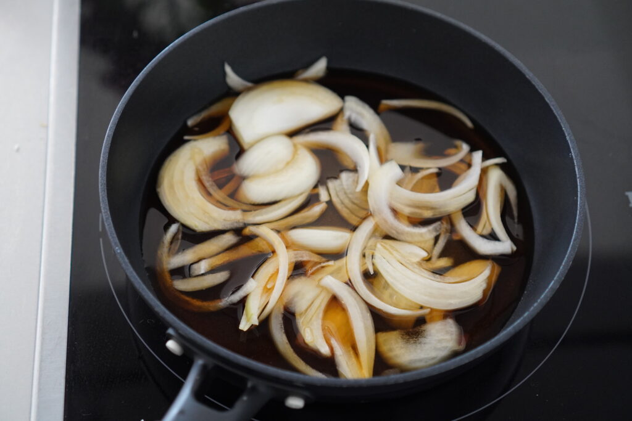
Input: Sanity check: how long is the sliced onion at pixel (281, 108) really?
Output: about 5.3 cm
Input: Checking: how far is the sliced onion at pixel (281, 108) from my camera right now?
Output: about 43.7 cm
